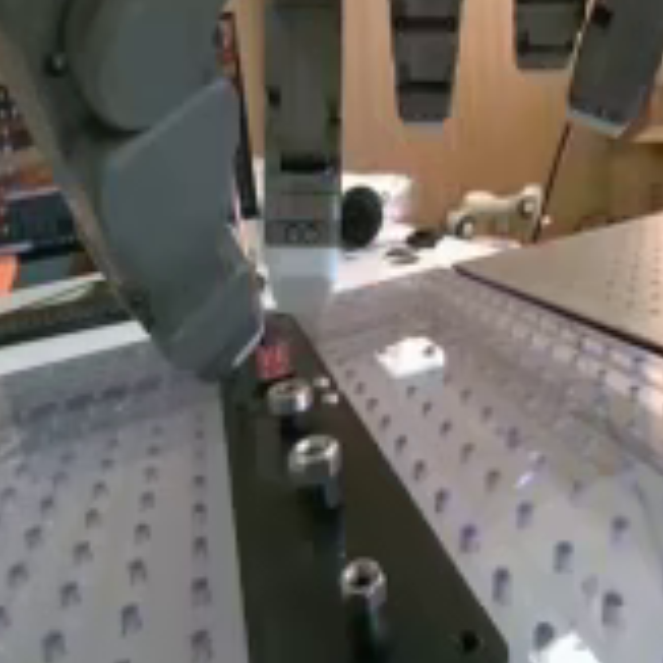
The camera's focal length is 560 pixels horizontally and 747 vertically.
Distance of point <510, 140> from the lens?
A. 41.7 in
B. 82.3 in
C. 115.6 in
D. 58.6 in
C.
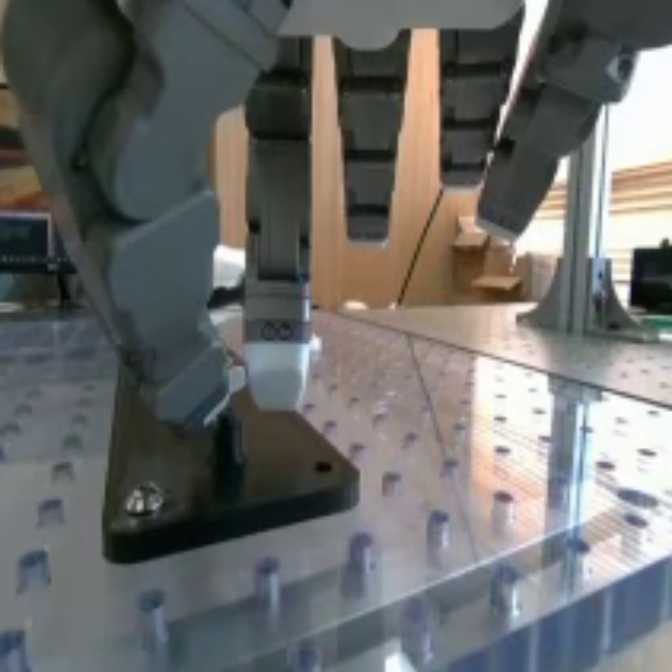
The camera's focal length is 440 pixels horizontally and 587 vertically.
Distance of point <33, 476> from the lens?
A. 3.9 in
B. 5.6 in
B.
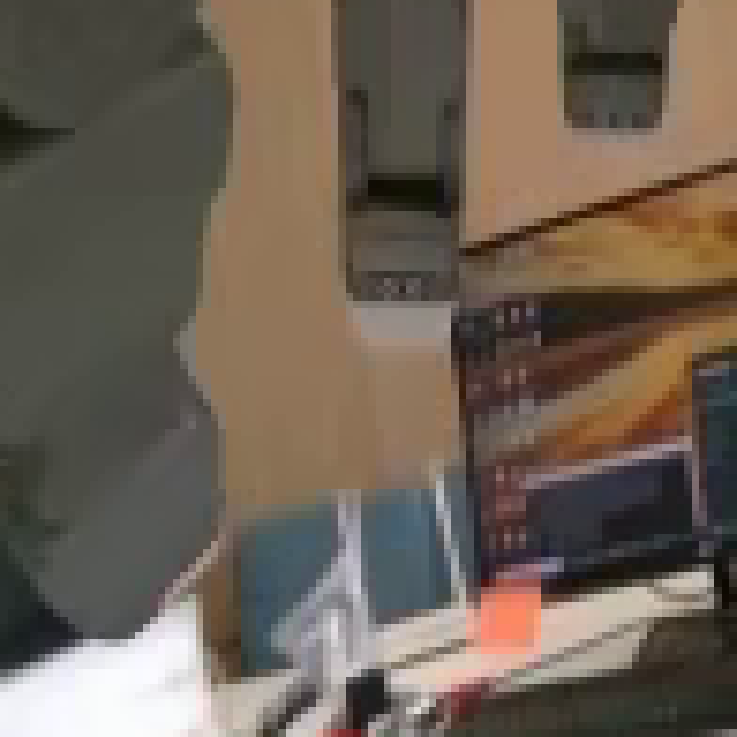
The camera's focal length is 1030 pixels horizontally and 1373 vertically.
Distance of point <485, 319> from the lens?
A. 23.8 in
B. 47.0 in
B.
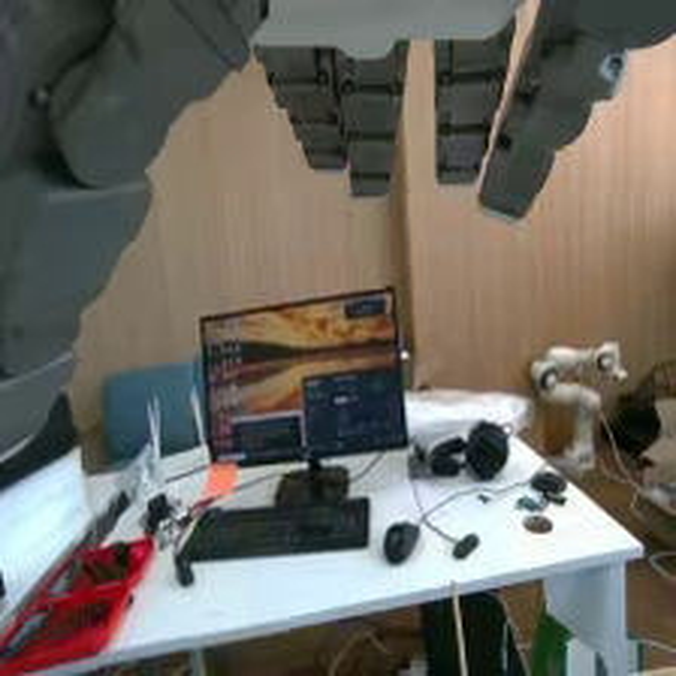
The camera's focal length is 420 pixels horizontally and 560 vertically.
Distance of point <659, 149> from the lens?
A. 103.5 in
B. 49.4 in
A.
